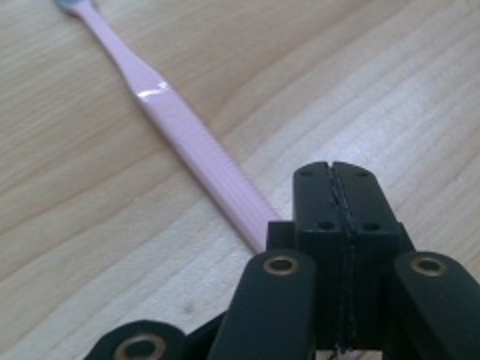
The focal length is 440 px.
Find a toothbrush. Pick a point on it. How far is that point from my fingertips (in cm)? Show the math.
Where the fingertips would meet: at (340, 213), depth ≈ 11.2 cm
Toothbrush: at (179, 137), depth ≈ 14.6 cm
Ahead = object depth - fingertip depth = 14.6 - 11.2 = 3.4 cm
Right of the fingertips ≈ -5.1 cm
Down from the fingertips ≈ -2.5 cm
Distance = sqrt(ahead^2 + right^2 + down^2) = sqrt(3.4^2 + (-5.1)^2 + (-2.5)^2) = 6.6 cm
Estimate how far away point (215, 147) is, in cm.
14.5
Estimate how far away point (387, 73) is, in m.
0.16
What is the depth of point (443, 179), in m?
0.15
